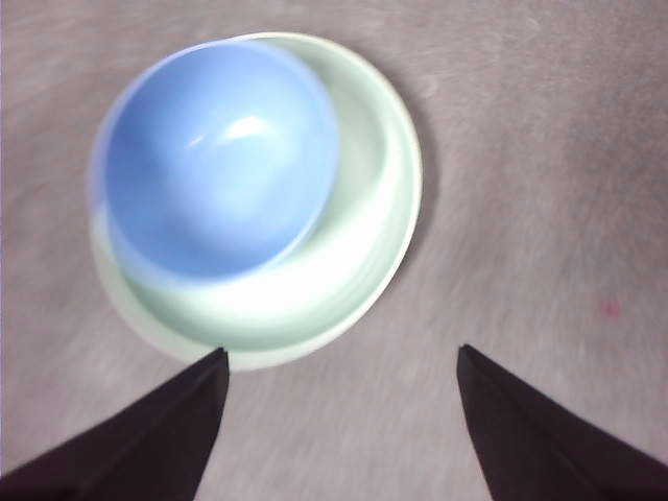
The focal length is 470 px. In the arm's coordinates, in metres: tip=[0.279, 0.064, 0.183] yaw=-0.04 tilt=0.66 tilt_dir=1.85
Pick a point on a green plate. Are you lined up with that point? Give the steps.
Green plate: at (272, 315)
Spot straight below the gripper: (405, 366)
Gap right in the picture ≈ -0.078 m
Gap up in the picture ≈ 0.029 m
Picture right, in the arm's axes = (cos(yaw), sin(yaw)) = (cos(-0.04), sin(-0.04)) = (0.999, -0.040)
Picture up, in the arm's axes = (-sin(yaw), cos(yaw)) = (0.040, 0.999)
Move = gap right · picture right + gap up · picture up = -0.078 · (0.999, -0.040) + 0.029 · (0.040, 0.999) = (-0.077, 0.032) m
Goal = tip + move = (0.279, 0.064) + (-0.077, 0.032) = (0.202, 0.096) m
Distance to move = √((-0.077)² + 0.032²) = 0.083 m
Lined up (within 0.02 m)? 0.083 ≥ 0.02, so no
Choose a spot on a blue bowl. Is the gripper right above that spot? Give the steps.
Blue bowl: at (216, 153)
Spot straight below the gripper: (405, 366)
Gap right in the picture ≈ -0.123 m
Gap up in the picture ≈ 0.138 m
Picture right, in the arm's axes = (cos(yaw), sin(yaw)) = (cos(-0.04), sin(-0.04)) = (0.999, -0.040)
Picture up, in the arm's axes = (-sin(yaw), cos(yaw)) = (0.040, 0.999)
Move = gap right · picture right + gap up · picture up = -0.123 · (0.999, -0.040) + 0.138 · (0.040, 0.999) = (-0.117, 0.143) m
Goal = tip + move = (0.279, 0.064) + (-0.117, 0.143) = (0.162, 0.207) m
Distance to move = √((-0.117)² + 0.143²) = 0.185 m
Lined up (within 0.02 m)? 0.185 ≥ 0.02, so no
